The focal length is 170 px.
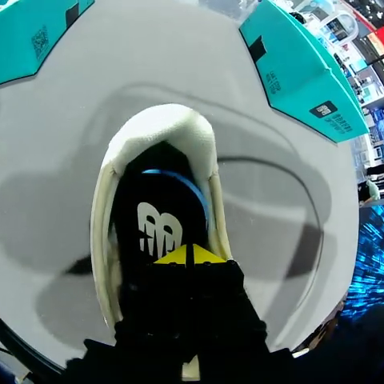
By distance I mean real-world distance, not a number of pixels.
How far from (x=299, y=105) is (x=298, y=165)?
0.383 ft

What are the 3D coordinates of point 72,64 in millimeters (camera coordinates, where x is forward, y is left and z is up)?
(141, 167, 176)

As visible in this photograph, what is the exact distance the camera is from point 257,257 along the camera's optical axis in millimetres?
212

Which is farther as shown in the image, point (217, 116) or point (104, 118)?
point (217, 116)

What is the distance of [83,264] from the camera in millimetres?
134

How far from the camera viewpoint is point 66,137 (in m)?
0.140

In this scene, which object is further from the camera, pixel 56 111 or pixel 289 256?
pixel 289 256

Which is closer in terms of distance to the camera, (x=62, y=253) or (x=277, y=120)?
(x=62, y=253)

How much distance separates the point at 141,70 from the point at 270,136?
0.222 m

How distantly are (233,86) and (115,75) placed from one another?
18.4cm

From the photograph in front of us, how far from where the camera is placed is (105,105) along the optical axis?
15.9 cm

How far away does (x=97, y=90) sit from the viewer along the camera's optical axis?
0.511ft

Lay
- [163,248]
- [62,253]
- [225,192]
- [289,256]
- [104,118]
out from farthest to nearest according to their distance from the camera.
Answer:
[289,256] > [225,192] > [104,118] > [62,253] > [163,248]

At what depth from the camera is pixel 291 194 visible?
253 millimetres

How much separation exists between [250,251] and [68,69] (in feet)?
1.175

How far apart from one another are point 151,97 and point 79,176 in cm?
12.6

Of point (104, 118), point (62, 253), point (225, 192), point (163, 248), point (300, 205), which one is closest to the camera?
point (163, 248)

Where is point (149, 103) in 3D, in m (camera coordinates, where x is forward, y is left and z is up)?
(0.179, 0.051, 0.106)

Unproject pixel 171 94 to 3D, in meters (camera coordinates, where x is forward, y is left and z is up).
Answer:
(0.191, 0.027, 0.124)

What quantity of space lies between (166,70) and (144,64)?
0.034 m

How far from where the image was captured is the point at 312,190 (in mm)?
284

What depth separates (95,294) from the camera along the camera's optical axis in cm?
13.3

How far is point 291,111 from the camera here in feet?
0.870
